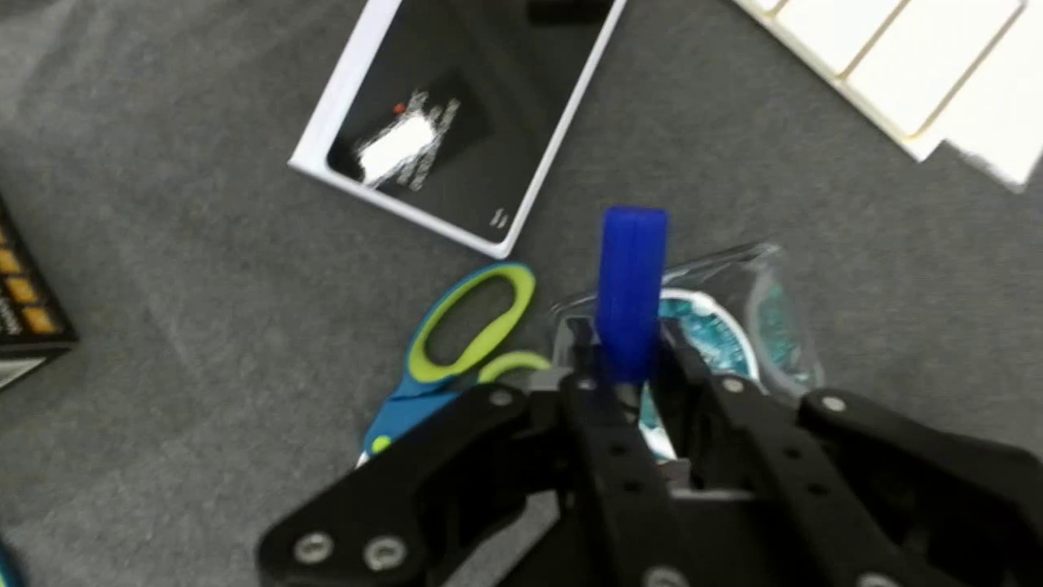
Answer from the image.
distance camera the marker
0.156m.
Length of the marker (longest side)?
0.047m.
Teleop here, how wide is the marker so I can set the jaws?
0.017m.
